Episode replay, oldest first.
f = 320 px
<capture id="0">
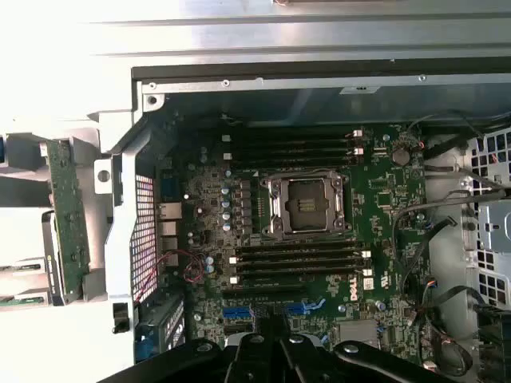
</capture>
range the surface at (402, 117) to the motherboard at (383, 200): 9.5 cm
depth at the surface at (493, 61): 22.5 cm
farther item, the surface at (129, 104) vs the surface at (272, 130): The surface at (272, 130)
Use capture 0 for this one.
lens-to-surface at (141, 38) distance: 38.6 cm
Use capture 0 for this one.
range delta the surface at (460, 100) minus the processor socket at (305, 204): -8.2 cm
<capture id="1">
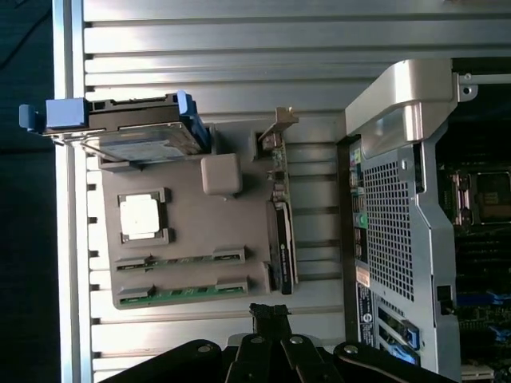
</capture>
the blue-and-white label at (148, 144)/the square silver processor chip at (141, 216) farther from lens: The square silver processor chip
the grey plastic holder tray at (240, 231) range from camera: 37.0 cm
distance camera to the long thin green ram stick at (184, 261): 35.6 cm
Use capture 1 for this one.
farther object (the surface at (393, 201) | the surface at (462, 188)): The surface at (462, 188)
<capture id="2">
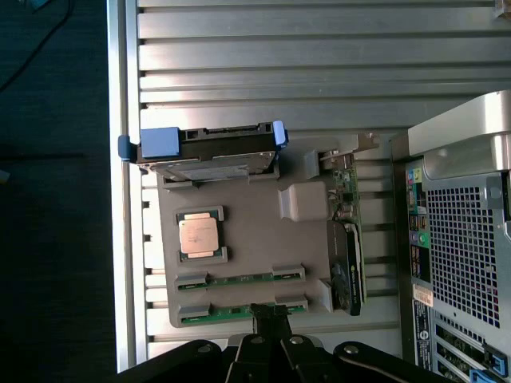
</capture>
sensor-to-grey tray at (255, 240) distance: 37.0 cm
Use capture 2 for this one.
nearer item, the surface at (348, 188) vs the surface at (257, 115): The surface at (348, 188)
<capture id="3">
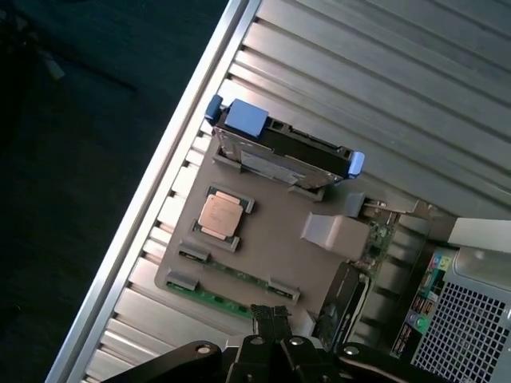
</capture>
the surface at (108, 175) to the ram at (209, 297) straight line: 103.7 cm
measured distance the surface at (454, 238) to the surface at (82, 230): 125.2 cm
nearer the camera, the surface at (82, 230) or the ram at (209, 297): The ram at (209, 297)
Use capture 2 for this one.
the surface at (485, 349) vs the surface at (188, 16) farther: The surface at (188, 16)
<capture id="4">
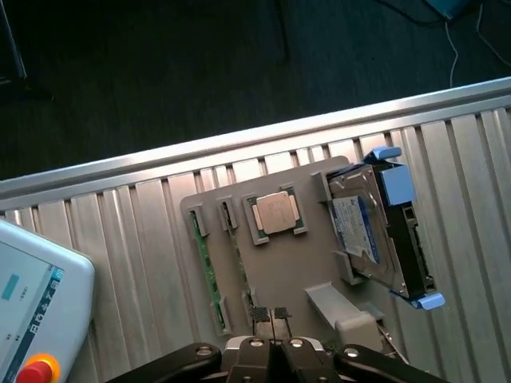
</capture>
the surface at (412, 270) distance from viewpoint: 22.5 cm
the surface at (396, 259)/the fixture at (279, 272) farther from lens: The fixture at (279, 272)
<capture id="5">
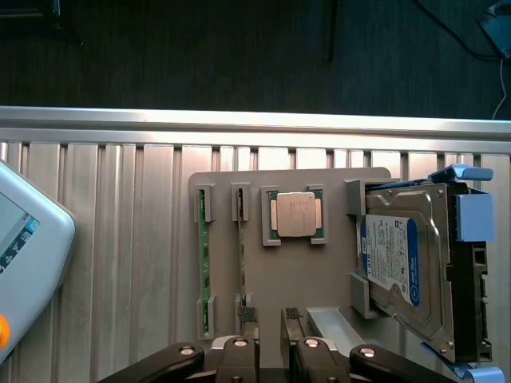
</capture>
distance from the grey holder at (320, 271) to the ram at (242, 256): 8.1 cm
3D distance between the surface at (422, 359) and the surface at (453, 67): 130.3 cm
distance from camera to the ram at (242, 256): 31.0 cm
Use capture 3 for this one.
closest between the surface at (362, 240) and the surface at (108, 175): The surface at (362, 240)
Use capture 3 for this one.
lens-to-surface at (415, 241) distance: 38.4 cm
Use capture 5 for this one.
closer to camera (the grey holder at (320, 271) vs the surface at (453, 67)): The grey holder at (320, 271)
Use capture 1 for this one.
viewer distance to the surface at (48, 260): 120.7 cm
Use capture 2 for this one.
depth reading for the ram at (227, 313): 35.1 cm
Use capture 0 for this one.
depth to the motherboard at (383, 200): 36.5 cm
